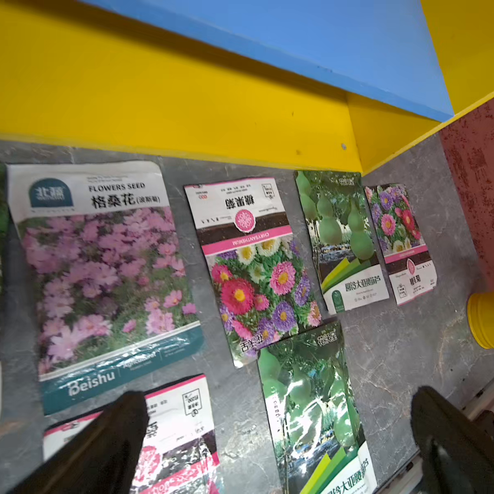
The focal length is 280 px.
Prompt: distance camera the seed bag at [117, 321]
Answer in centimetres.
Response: 21.4 cm

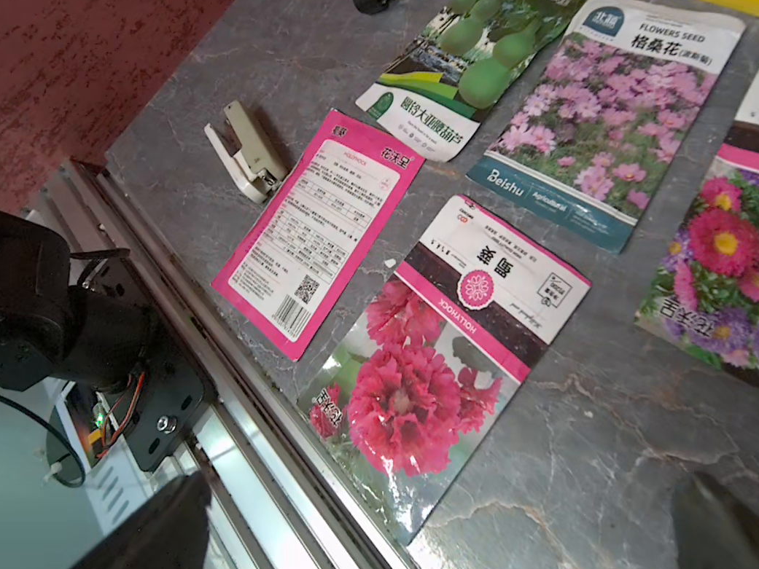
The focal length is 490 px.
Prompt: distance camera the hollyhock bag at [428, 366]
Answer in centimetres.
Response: 30.7 cm

